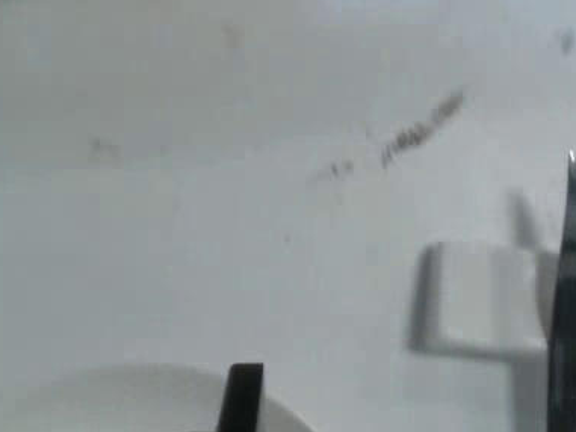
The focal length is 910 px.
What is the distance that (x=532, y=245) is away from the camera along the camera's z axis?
37.1 centimetres

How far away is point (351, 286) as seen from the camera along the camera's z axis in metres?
0.36

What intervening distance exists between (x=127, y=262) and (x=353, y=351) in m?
0.10

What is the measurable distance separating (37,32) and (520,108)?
0.660ft

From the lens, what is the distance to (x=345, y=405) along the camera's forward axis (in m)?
0.35

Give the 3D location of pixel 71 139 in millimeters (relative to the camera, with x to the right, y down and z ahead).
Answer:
(-86, -31, 368)

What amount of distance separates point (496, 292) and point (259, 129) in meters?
0.12

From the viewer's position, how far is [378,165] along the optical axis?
14.71 inches

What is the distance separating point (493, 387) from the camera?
35.7cm

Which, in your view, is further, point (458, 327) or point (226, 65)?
point (226, 65)

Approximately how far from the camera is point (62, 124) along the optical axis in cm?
36.9

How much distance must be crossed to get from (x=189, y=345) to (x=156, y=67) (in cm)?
11.5

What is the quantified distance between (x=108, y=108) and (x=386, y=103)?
0.11m

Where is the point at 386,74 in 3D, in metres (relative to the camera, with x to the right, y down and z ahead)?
(0.041, -0.059, 0.382)

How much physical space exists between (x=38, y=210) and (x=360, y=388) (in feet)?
0.47

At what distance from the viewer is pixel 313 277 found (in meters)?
0.36

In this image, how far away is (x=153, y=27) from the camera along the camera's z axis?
14.96 inches

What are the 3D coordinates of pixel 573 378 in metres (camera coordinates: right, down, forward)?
(0.108, 0.062, 0.345)

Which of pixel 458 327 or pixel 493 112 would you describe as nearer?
pixel 458 327

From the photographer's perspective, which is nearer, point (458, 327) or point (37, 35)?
point (458, 327)

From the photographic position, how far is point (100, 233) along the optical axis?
1.182 ft
